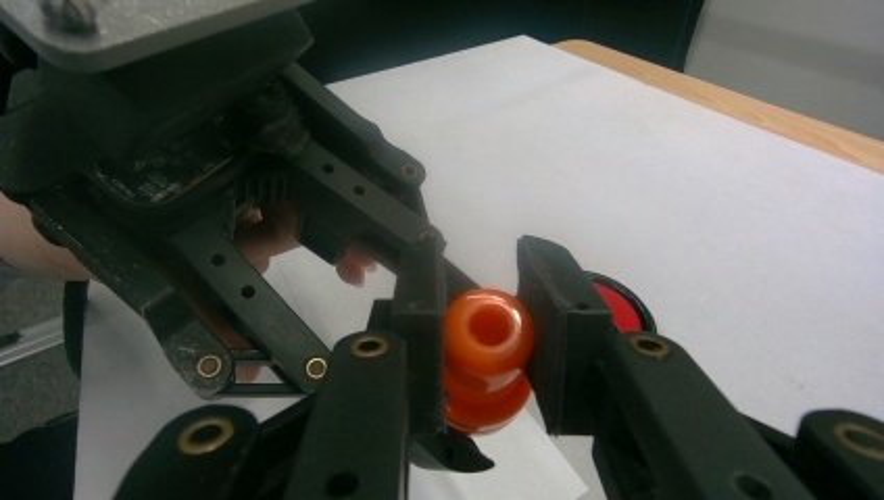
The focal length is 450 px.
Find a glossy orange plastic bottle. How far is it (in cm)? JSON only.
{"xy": [488, 326], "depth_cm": 10.7}
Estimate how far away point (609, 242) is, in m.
0.28
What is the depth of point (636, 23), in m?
1.20
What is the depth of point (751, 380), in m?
0.20
